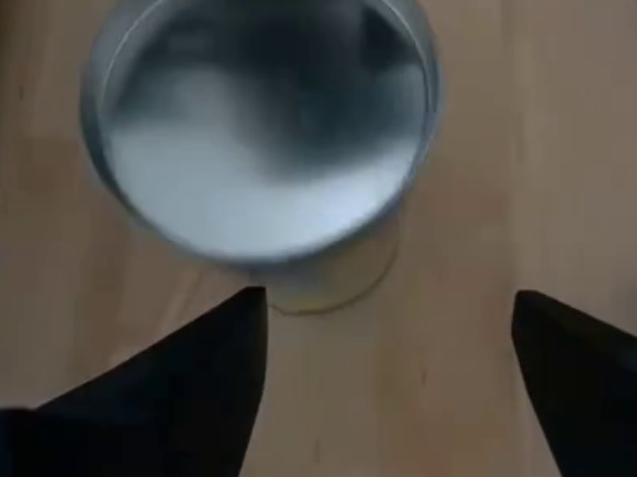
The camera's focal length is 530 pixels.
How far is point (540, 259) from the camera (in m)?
0.186
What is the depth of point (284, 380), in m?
0.177
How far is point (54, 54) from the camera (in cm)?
20.8
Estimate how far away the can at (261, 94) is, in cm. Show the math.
True size ≈ 7.4 cm
Opposite edges: (114, 8), (409, 182)
Size in the image = √((409 - 114)² + (182 - 8)²) = 342 px
Depth = focal length × true size / size in the image = 530 × 7.4 / 342 = 11.5 cm
